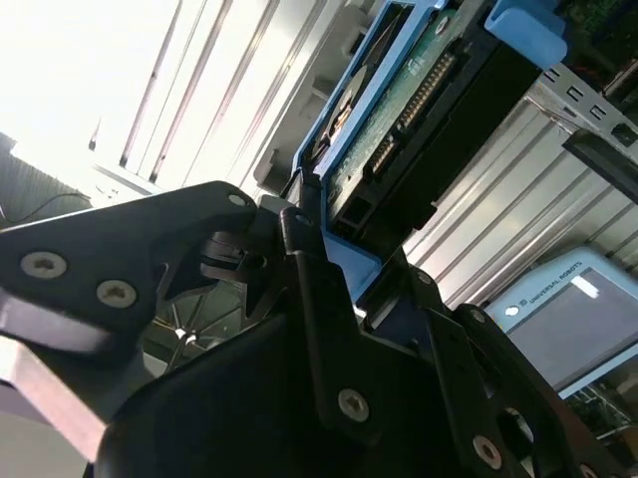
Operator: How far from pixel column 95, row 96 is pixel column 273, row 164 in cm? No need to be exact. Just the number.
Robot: 22
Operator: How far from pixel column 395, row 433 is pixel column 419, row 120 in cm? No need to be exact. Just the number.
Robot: 8
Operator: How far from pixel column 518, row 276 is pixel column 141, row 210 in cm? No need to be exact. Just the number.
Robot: 55
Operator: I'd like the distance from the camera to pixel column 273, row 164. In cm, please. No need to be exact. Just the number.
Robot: 47
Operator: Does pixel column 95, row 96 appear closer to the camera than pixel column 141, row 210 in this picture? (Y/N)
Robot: N
